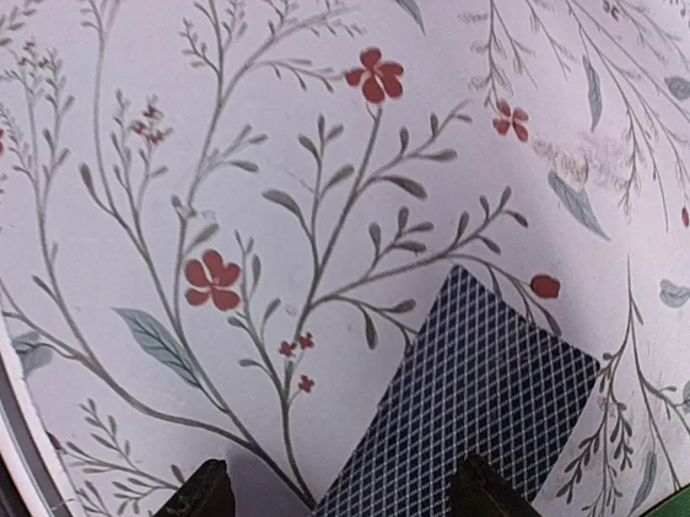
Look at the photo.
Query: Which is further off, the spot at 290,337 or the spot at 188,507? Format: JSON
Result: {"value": "spot at 290,337"}
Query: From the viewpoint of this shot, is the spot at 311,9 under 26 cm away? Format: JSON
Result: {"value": true}
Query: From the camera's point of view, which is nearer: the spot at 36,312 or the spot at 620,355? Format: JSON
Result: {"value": "spot at 36,312"}
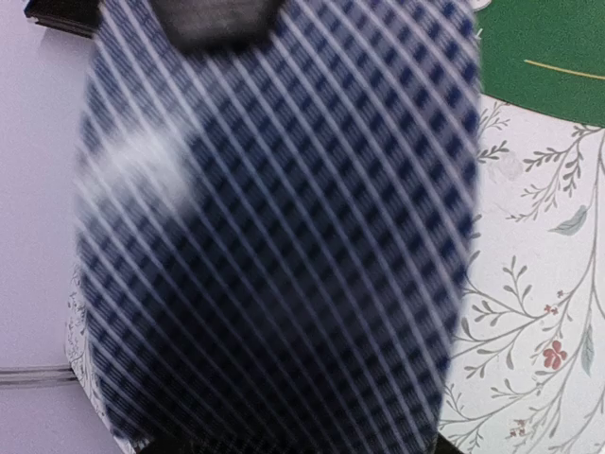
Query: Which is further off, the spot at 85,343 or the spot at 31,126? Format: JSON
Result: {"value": "spot at 85,343"}
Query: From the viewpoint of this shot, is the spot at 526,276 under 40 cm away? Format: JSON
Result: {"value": true}
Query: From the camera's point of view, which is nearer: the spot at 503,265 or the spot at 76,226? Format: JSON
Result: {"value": "spot at 503,265"}
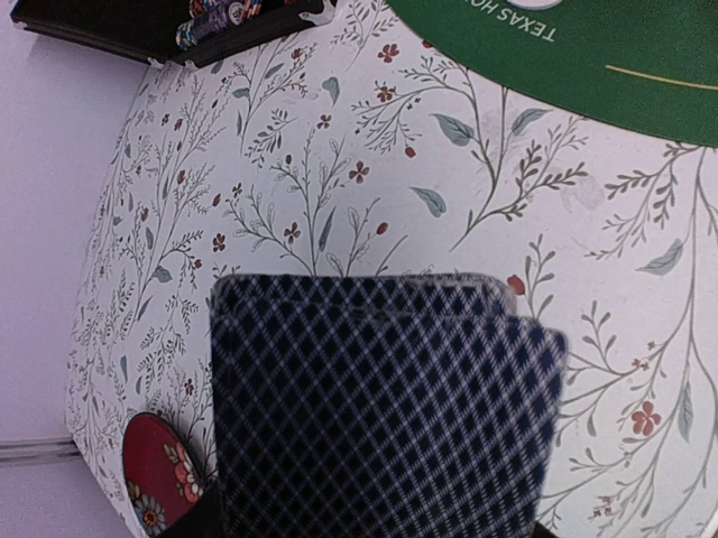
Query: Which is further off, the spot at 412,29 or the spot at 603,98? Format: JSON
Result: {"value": "spot at 412,29"}
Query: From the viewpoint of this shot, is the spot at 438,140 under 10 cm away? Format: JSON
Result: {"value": false}
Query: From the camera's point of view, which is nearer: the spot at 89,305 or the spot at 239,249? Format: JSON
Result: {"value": "spot at 239,249"}
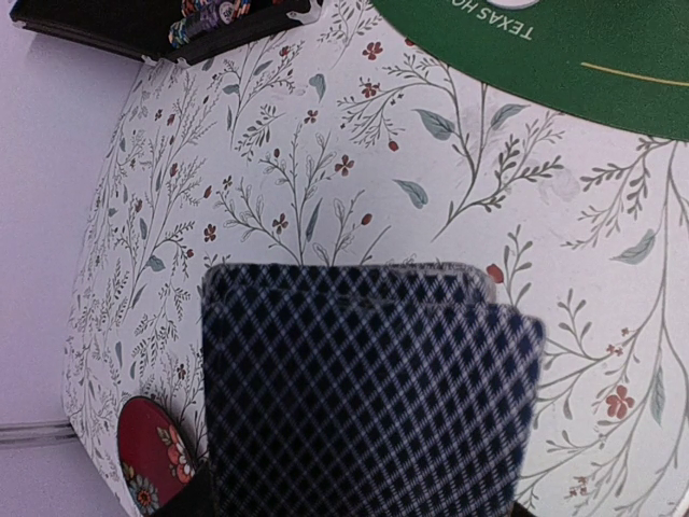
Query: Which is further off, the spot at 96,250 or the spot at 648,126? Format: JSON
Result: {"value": "spot at 96,250"}
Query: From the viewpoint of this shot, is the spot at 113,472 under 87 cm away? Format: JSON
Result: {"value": true}
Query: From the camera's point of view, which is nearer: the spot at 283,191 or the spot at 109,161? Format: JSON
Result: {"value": "spot at 283,191"}
